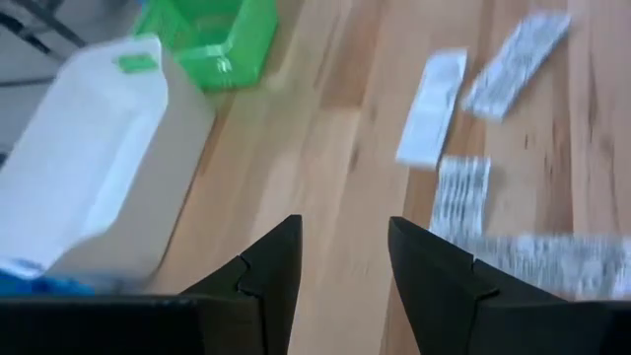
Seen from the wrist camera, the plain white sachet @ (x=426, y=128) is offset from the fingertips by 6.5 cm to the right.
The axial distance from the jaws to the plain white sachet @ (x=426, y=128) is 12.4 cm.
Seen from the wrist camera, the plain white sachet @ (x=426, y=128) sits off the gripper axis vertically, at 1.4 cm up.
